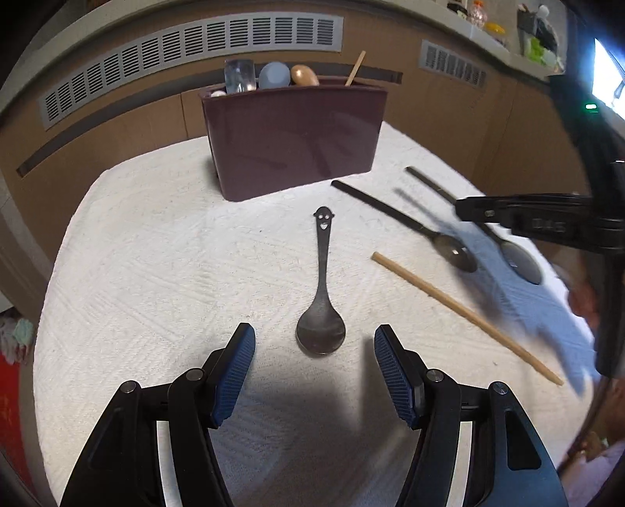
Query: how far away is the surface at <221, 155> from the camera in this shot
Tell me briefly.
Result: Maybe 7.1 inches.
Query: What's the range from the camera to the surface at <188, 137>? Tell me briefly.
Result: Roughly 13.8 inches from the viewpoint.
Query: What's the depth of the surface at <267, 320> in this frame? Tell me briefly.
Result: Roughly 5.6 inches.
